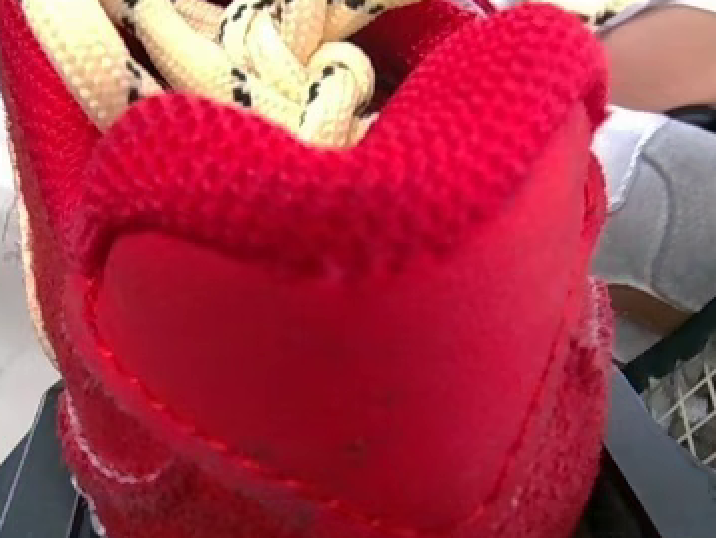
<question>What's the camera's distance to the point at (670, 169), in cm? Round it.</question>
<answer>About 20 centimeters.</answer>
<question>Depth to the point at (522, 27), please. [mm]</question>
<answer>About 61 millimeters.</answer>
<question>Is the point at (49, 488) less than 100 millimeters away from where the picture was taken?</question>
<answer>Yes.</answer>
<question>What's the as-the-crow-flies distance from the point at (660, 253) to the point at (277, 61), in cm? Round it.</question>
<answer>About 16 centimeters.</answer>
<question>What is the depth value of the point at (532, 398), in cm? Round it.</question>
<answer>About 6 centimeters.</answer>
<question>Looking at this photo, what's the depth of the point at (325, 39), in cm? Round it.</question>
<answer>About 7 centimeters.</answer>
